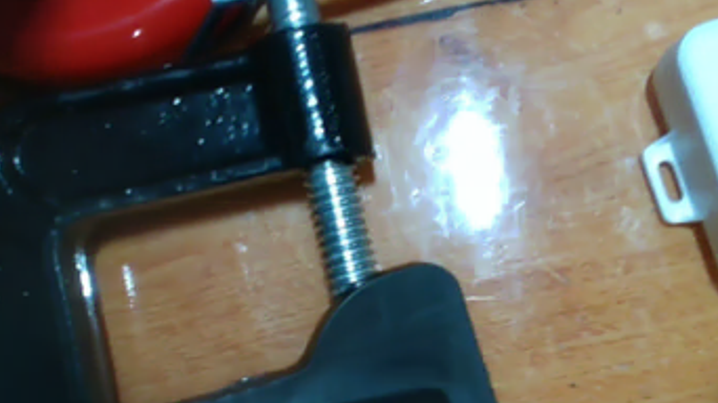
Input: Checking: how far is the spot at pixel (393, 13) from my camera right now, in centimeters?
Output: 29.2 centimeters
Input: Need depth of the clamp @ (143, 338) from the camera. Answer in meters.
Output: 0.284 meters
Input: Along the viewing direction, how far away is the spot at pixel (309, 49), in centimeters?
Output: 26.0 centimeters
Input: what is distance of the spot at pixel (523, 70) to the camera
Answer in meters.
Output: 0.287 meters
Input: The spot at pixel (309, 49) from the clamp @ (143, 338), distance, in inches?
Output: 4.0 inches
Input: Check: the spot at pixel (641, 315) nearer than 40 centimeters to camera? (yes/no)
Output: yes
